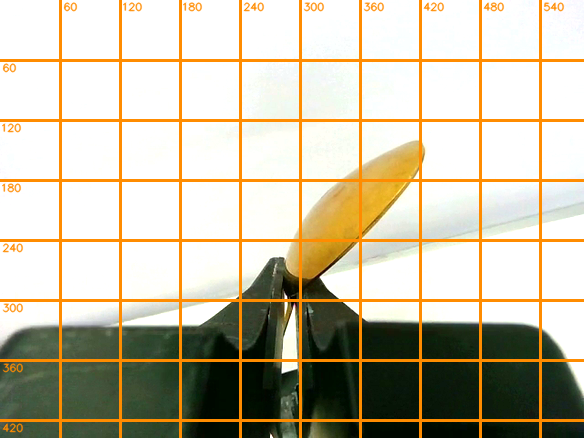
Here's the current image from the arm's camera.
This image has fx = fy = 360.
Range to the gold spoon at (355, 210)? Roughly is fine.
11 cm

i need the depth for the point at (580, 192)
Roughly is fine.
43 cm

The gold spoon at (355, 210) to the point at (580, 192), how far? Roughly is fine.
46 cm

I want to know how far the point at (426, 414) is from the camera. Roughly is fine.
3 cm

